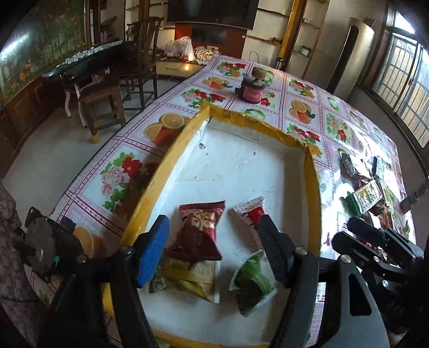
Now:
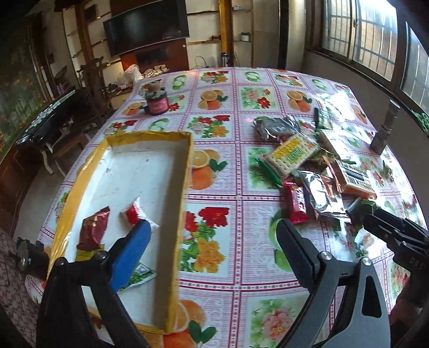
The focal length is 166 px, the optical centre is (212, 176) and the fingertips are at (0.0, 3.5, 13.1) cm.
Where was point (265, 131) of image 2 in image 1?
[352, 167]
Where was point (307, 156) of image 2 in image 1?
[376, 202]
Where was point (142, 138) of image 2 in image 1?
[253, 127]
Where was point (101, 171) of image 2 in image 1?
[193, 145]
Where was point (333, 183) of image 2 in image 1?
[385, 228]
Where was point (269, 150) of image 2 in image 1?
[351, 185]
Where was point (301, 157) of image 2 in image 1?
[373, 201]
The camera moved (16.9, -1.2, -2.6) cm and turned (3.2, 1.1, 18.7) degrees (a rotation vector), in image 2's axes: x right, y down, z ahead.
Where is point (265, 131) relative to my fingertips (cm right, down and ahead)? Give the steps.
Match in image 1: (352, 167)
Lens distortion: too large to triangulate
Estimated depth ≈ 28.8 cm
Right of the camera ≈ 9.8 cm
Down from the camera ≈ -8.5 cm
Offset = (right, down, depth) − fingertips = (9.8, -8.5, 28.8) − (0.0, 3.5, 13.1) = (9.8, -12.0, 15.7) cm
Is that point where the fingertips would close? no
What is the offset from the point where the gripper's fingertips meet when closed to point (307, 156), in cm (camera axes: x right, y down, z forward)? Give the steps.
Match in image 1: (376, 202)
Lens distortion: too large to triangulate
Estimated depth ≈ 23.2 cm
Right of the camera ≈ 15.2 cm
Down from the camera ≈ -3.2 cm
Offset = (right, down, depth) − fingertips = (15.2, -3.2, 23.2) − (0.0, 3.5, 13.1) = (15.2, -6.7, 10.1) cm
Is that point where the fingertips would close? no
